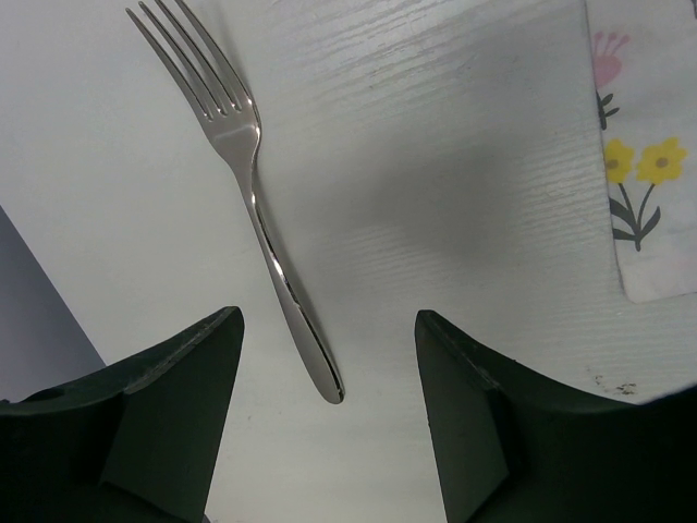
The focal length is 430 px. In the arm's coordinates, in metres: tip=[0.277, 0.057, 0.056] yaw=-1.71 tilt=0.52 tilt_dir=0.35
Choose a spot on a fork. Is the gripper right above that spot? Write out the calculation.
Fork: at (234, 136)
Spot straight below the gripper: (355, 269)
Gap right in the image ≈ -0.051 m
Gap up in the image ≈ 0.054 m
Image right, in the arm's axes = (cos(yaw), sin(yaw)) = (cos(-1.71), sin(-1.71)) = (-0.139, -0.990)
Image up, in the arm's axes = (-sin(yaw), cos(yaw)) = (0.990, -0.139)
Move = gap right * image right + gap up * image up = -0.051 * (-0.139, -0.990) + 0.054 * (0.990, -0.139) = (0.061, 0.043) m
New position = tip + move = (0.277, 0.057) + (0.061, 0.043) = (0.338, 0.100) m
Length of the move = sqrt(0.061^2 + 0.043^2) = 0.075 m
Lined up (within 0.02 m)? 0.075 >= 0.02, so no
